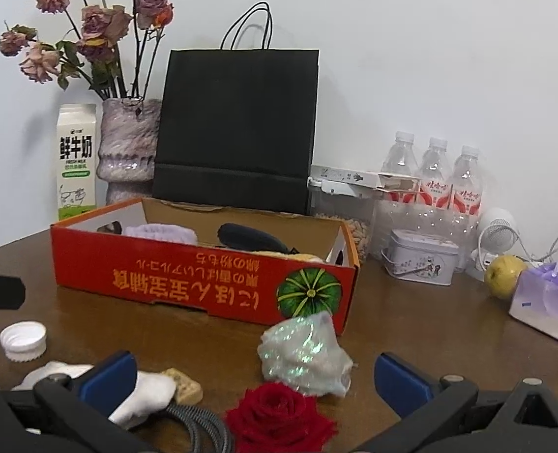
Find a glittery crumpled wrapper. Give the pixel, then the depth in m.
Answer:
(305, 353), 0.211 m

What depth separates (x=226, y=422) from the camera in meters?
0.177

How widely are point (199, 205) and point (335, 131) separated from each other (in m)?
0.276

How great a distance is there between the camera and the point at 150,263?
33.7cm

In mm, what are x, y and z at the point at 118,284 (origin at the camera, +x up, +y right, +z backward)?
(-58, -166, -349)

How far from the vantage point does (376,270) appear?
0.551m

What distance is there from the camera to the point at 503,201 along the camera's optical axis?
607 millimetres

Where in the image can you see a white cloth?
(142, 393)

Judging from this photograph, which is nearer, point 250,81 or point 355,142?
point 250,81

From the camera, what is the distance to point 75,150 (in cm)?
55.2

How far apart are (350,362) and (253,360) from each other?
0.278 ft

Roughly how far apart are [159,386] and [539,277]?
0.459m

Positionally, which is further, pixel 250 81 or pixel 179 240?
pixel 250 81

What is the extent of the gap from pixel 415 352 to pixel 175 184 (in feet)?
1.449

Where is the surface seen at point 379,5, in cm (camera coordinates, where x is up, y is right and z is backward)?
(41.9, 19.2, -57.8)

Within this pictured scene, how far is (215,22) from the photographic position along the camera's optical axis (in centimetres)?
63.0

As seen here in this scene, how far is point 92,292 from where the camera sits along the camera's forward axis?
14.04 inches

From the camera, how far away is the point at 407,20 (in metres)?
0.576

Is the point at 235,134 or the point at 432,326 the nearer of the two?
the point at 432,326
